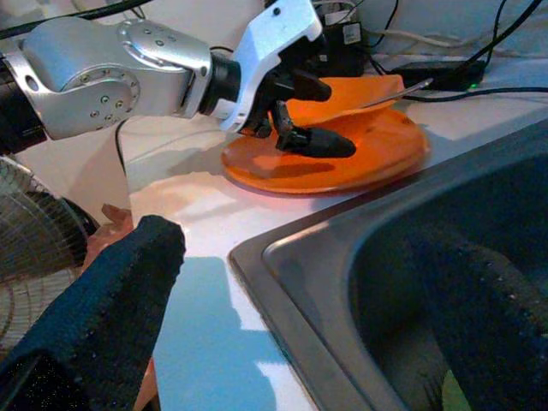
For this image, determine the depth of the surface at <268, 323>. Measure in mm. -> Approximately 203 mm.
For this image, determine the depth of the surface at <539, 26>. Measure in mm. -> Approximately 425 mm.
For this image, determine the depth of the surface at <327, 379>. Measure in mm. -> Approximately 165 mm.
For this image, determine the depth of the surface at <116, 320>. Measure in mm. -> Approximately 66 mm.
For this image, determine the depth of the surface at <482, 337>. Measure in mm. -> Approximately 71 mm.
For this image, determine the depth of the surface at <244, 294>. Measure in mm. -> Approximately 227 mm.
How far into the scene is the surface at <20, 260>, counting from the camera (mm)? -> Approximately 518 mm.
